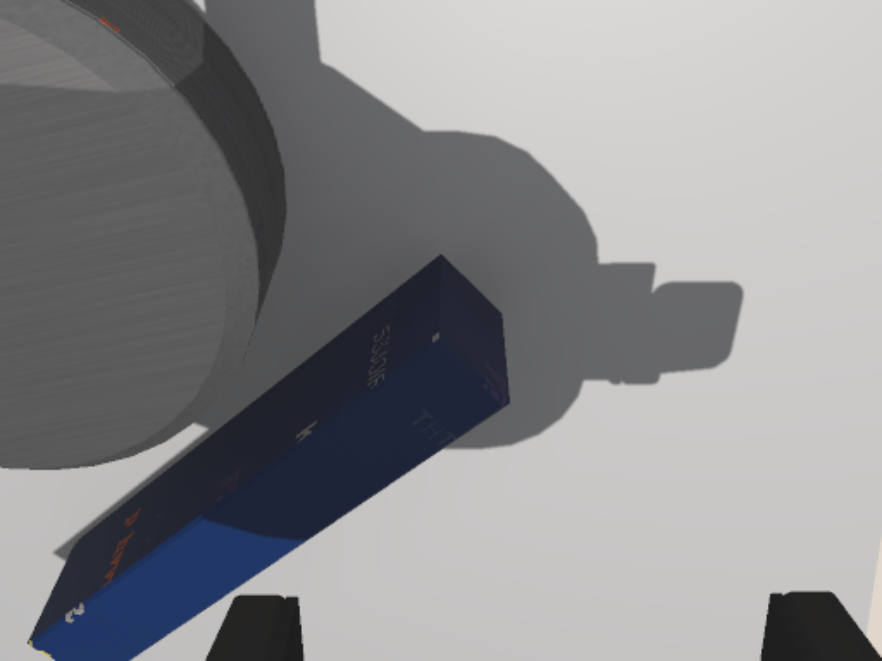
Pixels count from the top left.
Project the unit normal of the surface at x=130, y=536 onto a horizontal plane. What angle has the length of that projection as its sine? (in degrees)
90
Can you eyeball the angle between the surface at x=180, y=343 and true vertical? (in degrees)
90
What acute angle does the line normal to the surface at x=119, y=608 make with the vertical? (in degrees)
0
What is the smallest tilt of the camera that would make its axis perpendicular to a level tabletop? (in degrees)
33
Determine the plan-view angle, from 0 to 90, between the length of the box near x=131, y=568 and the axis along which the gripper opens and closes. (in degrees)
41
